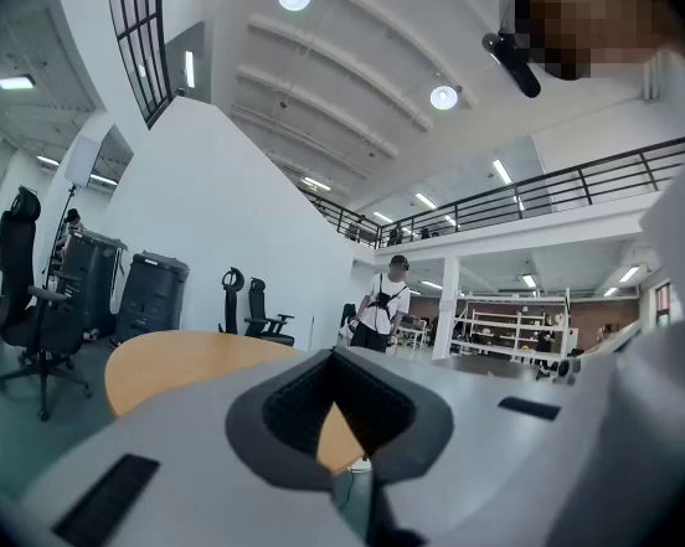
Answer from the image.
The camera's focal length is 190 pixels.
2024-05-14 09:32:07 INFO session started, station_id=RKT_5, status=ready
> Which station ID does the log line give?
RKT_5
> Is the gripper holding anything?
Nothing that can be seen
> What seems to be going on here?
Someone is standing in a workshop; no clear task
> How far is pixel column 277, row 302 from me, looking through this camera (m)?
Roughly 2.74m.
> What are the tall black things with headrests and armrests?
Office chairs
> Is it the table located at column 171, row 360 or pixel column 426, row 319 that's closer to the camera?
That's the table located at column 171, row 360.
